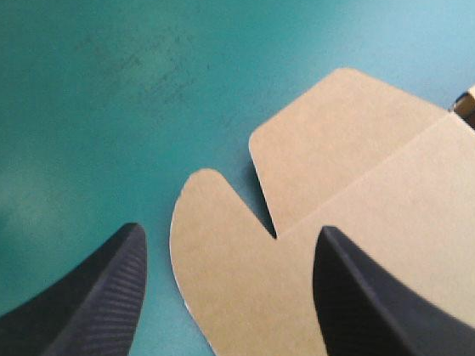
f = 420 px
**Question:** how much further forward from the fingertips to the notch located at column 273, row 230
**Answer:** Around 0.247 metres.

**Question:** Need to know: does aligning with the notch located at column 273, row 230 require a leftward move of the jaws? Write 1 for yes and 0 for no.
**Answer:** 0

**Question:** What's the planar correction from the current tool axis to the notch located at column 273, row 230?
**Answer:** Right by 0.044 metres, down by 0.148 metres.

